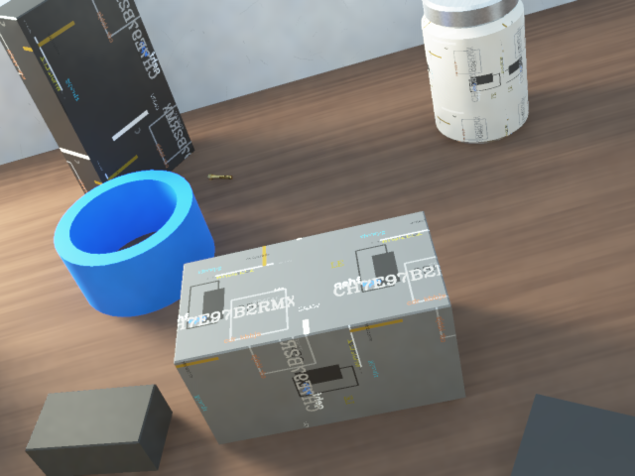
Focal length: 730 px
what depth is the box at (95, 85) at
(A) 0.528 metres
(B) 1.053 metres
A
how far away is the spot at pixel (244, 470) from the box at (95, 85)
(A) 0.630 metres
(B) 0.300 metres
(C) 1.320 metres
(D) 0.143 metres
B
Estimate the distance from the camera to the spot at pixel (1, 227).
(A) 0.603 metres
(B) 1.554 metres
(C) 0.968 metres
A
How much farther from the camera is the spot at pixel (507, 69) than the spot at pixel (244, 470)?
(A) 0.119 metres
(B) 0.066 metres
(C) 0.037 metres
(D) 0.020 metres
A
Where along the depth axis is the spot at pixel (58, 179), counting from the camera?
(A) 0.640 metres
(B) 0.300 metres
A
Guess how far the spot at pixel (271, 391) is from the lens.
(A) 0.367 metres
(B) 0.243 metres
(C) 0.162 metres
A
